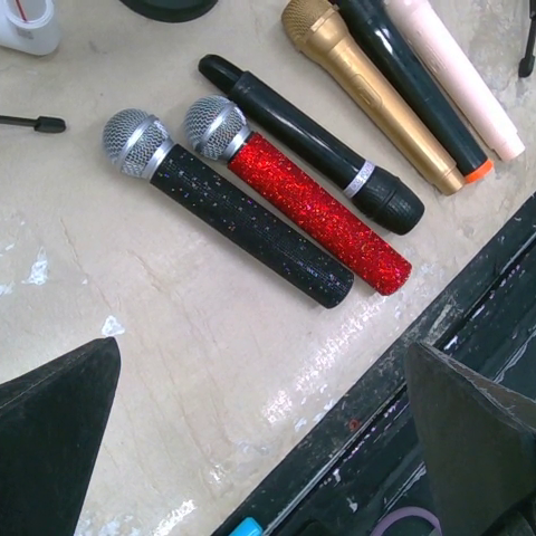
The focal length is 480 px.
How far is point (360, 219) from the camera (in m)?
0.45
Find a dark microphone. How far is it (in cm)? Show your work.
Position in the image: (142, 151)
Edges: (108, 120), (339, 302)
Size in pixels = √((339 - 108)² + (302 - 120)²) = 294 px
Physical size ≈ 23.1 cm
Depth = focal length × physical size / size in pixels = 480 × 23.1 / 294 = 37.7 cm
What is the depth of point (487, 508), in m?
0.09
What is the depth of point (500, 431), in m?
0.08
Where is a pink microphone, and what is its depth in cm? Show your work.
Position in the image: (419, 22)
Edges: (441, 84), (471, 63)
Size in pixels = √((471 - 441)² + (84 - 63)²) = 37 px
Physical size ≈ 3.5 cm
Depth = focal length × physical size / size in pixels = 480 × 3.5 / 37 = 45.4 cm
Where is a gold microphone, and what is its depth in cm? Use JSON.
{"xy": [316, 30], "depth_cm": 42.0}
